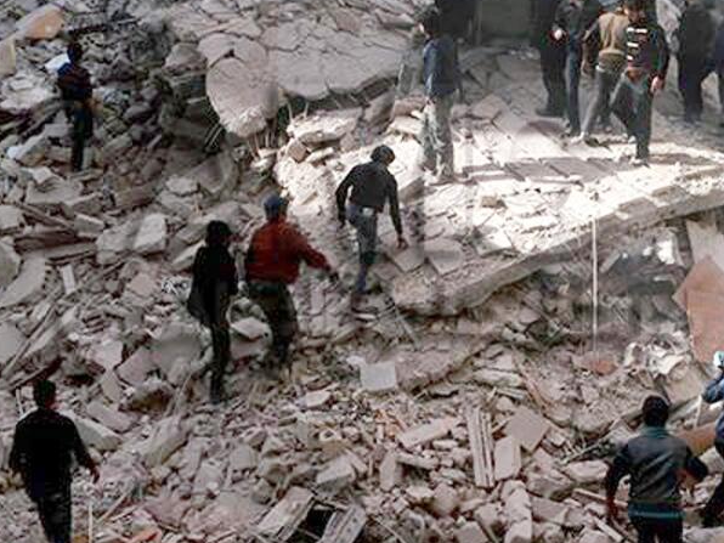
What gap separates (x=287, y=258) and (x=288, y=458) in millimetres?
1449

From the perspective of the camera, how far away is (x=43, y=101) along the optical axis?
48.1 ft

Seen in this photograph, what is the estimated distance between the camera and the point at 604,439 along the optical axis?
877 cm

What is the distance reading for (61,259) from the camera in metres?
12.2

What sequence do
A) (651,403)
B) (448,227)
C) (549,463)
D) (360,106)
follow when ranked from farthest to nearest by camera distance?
(360,106) > (448,227) > (549,463) > (651,403)

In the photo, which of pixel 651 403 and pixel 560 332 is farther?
pixel 560 332

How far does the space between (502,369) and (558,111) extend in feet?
13.7

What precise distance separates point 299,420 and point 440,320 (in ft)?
4.43

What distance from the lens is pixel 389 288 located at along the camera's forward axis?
9.76 m

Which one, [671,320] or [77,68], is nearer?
[671,320]

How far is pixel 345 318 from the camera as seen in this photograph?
383 inches

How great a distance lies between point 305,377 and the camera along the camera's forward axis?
31.1 ft

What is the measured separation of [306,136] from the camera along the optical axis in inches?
468

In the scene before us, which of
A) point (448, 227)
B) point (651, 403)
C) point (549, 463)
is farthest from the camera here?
point (448, 227)

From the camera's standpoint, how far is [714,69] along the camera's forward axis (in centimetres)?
1303

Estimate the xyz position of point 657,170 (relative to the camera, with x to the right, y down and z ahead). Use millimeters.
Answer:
(2596, -884, 10827)

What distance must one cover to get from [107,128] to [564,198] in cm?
591

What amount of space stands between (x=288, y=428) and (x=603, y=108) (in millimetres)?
4682

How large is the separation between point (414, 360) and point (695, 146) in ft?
13.6

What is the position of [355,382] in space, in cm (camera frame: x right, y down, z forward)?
(-5, 81, 928)

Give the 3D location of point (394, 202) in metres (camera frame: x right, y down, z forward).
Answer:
(0.25, -0.54, 9.67)

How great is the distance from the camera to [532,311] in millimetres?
9644

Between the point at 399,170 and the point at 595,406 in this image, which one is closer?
the point at 595,406
